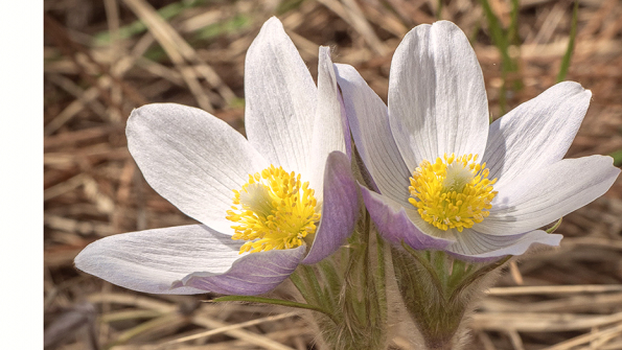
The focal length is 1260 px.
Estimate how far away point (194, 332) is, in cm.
33.9
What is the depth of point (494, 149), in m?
0.230
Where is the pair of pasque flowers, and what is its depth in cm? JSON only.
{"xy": [316, 181], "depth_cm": 21.8}
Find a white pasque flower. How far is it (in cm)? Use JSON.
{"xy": [240, 183], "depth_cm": 23.2}
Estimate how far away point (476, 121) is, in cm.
23.0
